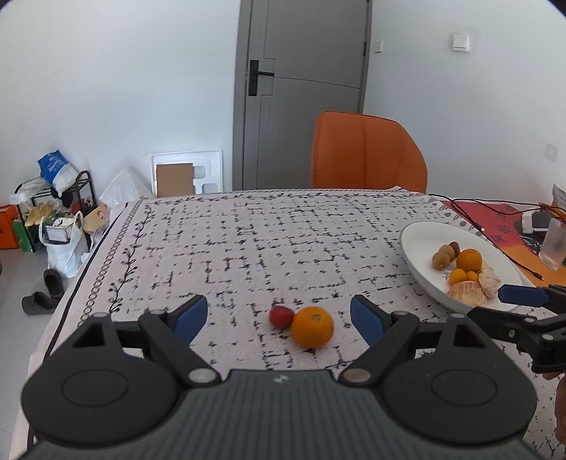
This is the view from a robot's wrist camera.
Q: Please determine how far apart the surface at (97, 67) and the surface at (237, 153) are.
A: About 1143mm apart.
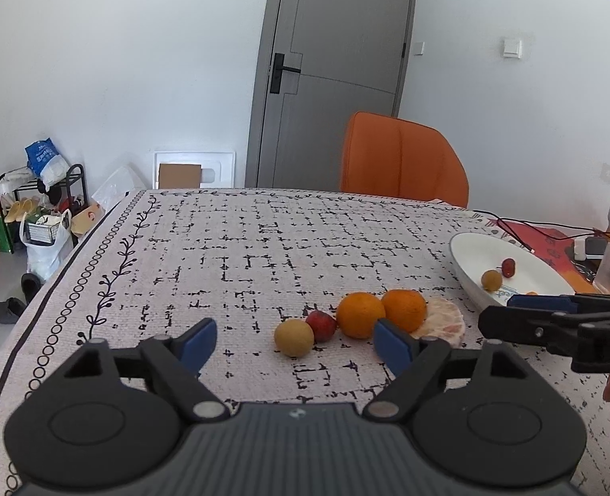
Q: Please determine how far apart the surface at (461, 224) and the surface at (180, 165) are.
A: About 1444mm apart.
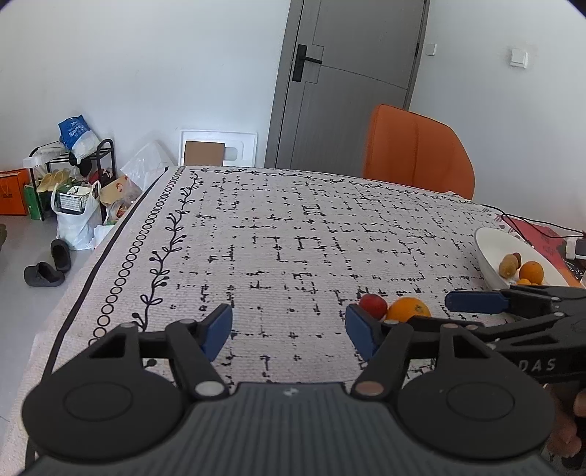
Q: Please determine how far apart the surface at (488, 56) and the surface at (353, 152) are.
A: About 1078mm apart.
